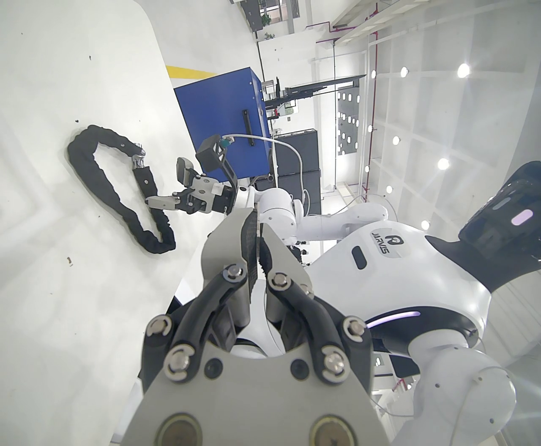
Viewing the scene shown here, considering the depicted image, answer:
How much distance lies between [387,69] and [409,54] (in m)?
0.781

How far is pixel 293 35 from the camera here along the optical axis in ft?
18.340

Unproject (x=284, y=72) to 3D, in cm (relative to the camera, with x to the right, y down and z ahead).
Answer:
(77.0, -470.8, 603.8)

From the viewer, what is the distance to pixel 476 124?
3.262m

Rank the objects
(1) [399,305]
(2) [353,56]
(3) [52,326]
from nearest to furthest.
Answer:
1. (3) [52,326]
2. (1) [399,305]
3. (2) [353,56]

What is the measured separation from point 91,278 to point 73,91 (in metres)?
0.270

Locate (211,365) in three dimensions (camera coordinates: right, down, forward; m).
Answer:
(-0.015, 0.043, 0.061)

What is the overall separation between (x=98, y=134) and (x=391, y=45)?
22.969ft

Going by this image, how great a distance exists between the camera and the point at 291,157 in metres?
3.903

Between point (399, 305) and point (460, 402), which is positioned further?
point (399, 305)

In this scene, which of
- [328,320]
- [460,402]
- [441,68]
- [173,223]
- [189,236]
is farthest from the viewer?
[441,68]

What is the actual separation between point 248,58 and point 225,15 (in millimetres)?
1207

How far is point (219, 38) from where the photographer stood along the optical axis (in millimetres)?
3229

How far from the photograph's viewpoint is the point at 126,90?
1.250 ft

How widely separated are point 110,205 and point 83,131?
0.107 meters

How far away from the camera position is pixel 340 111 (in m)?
5.845

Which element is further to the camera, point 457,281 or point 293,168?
point 293,168

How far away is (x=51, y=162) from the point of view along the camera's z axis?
0.765 feet

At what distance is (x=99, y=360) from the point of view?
254 mm

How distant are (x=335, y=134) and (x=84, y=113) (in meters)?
6.940

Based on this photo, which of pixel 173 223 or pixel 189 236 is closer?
pixel 173 223

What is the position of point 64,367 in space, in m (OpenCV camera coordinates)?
(-0.225, 0.163, 0.210)

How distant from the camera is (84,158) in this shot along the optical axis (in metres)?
0.263
